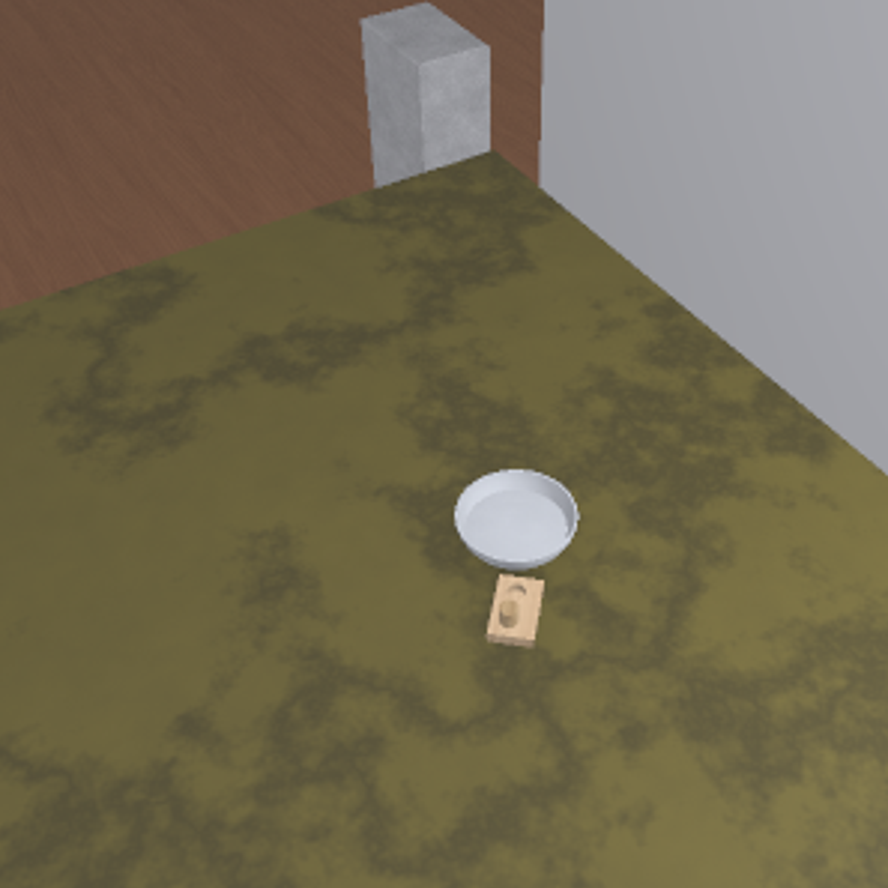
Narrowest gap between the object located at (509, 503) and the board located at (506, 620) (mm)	9
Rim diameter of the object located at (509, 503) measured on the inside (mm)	115
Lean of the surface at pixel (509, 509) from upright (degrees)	90
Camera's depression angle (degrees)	45
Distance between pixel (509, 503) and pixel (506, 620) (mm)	159
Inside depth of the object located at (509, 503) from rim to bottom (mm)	19
